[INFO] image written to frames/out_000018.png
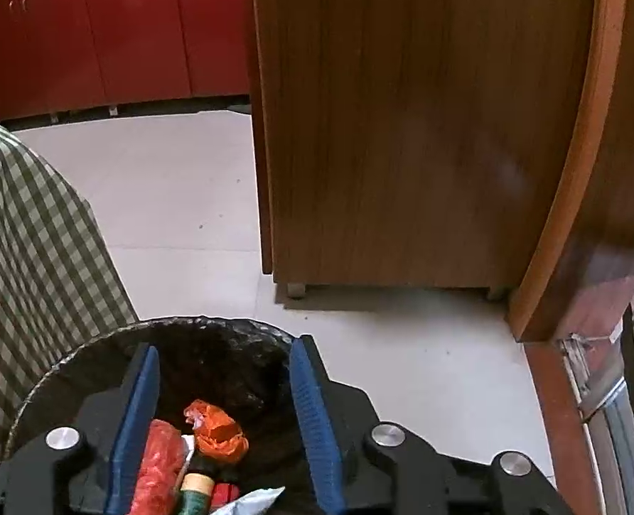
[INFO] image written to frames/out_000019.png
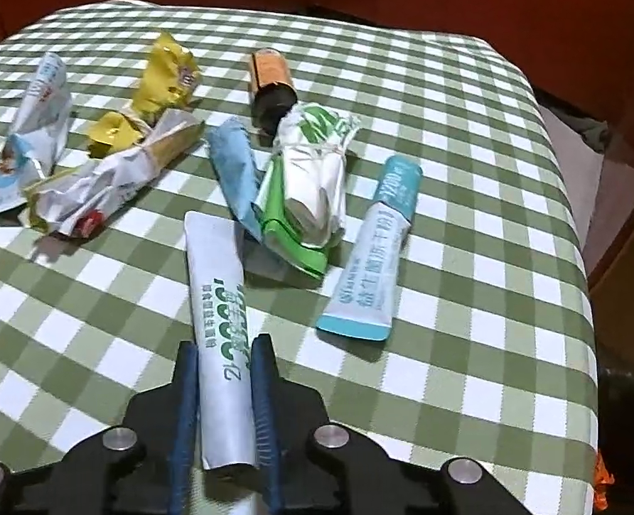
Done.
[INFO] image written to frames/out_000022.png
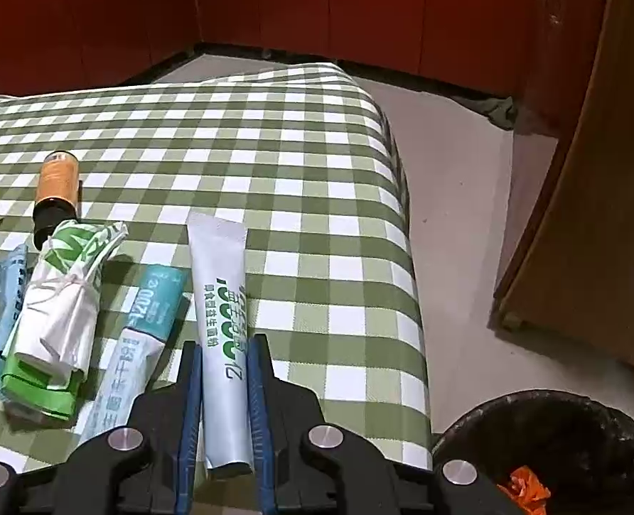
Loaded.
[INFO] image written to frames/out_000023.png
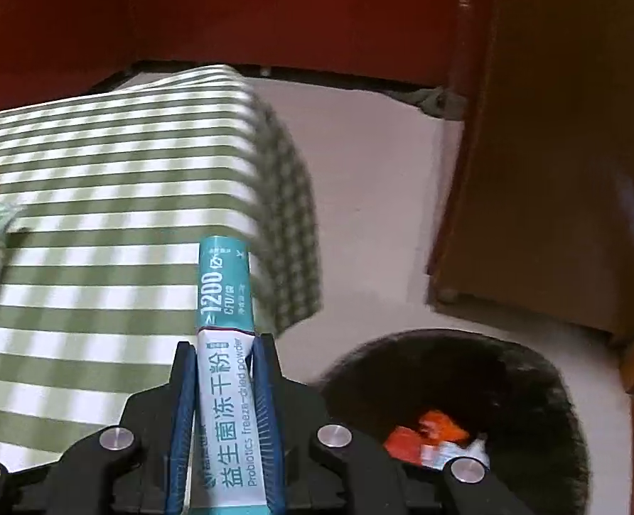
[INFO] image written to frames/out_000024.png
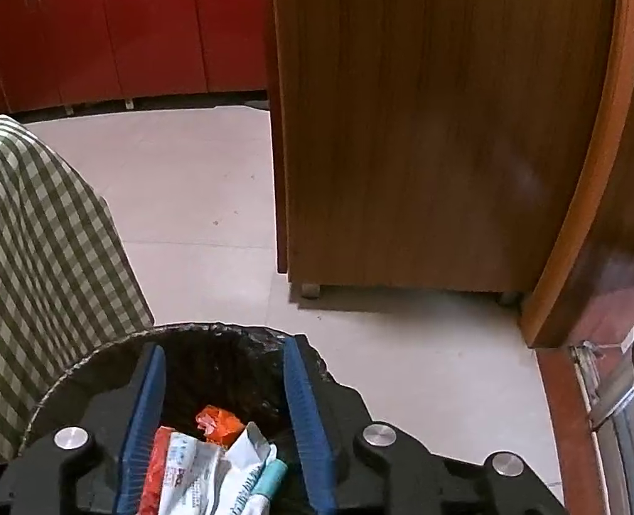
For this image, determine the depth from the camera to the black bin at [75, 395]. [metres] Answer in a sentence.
The depth at the black bin at [75, 395] is 0.262 m.
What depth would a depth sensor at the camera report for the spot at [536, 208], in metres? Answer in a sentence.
The range from the camera to the spot at [536, 208] is 0.728 m.
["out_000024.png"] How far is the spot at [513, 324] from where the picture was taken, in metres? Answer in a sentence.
Relative to the camera, the spot at [513, 324] sits at a depth of 0.903 m.
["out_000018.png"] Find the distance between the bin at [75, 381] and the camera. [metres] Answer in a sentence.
Relative to the camera, the bin at [75, 381] sits at a depth of 0.269 m.
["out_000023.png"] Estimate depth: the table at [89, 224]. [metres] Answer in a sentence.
Relative to the camera, the table at [89, 224] sits at a depth of 0.218 m.
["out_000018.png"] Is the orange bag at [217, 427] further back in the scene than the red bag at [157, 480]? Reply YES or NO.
YES
